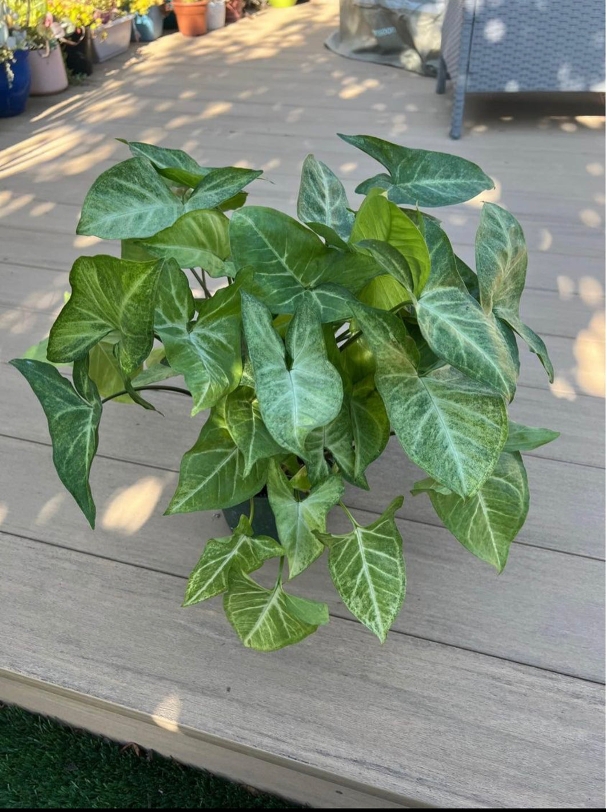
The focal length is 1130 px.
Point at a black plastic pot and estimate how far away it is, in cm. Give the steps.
Pixel: (258, 517)
Opposite edges: (223, 508), (274, 523)
Size in pixels = sqrt((274 - 223)^2 + (523 - 508)^2) = 53 px
Real size ≈ 5.1 cm
Distance from the camera = focal length * real size / size in pixels = 1130 * 5.1 / 53 = 108.7 cm
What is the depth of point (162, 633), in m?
1.05
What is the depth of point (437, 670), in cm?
102.1
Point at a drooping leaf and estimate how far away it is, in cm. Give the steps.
Pixel: (434, 409)
Opposite edges: (358, 307), (486, 477)
Size in pixels = sqrt((486 - 358)^2 + (477 - 307)^2) = 213 px
Real size ≈ 15.7 cm
Distance from the camera = focal length * real size / size in pixels = 1130 * 15.7 / 213 = 83.3 cm
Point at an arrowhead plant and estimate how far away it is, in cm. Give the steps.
Pixel: (300, 367)
Opposite edges: (80, 233), (527, 497)
Size in pixels = sqrt((527 - 80)^2 + (497 - 233)^2) = 519 px
Real size ≈ 41.3 cm
Distance from the camera = focal length * real size / size in pixels = 1130 * 41.3 / 519 = 89.9 cm
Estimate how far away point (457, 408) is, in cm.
83.7
